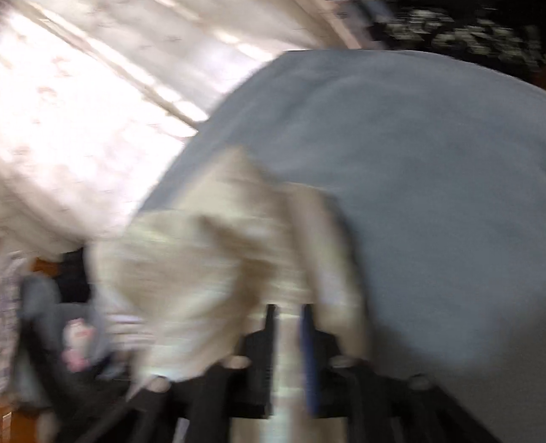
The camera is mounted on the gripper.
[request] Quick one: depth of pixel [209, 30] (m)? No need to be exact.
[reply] Approx. 0.90 m.
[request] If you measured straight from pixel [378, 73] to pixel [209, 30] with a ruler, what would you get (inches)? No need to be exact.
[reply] Approx. 37 in.
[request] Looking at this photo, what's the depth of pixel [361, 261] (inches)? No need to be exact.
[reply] Approx. 8 in.
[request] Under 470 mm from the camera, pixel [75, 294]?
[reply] Nope.
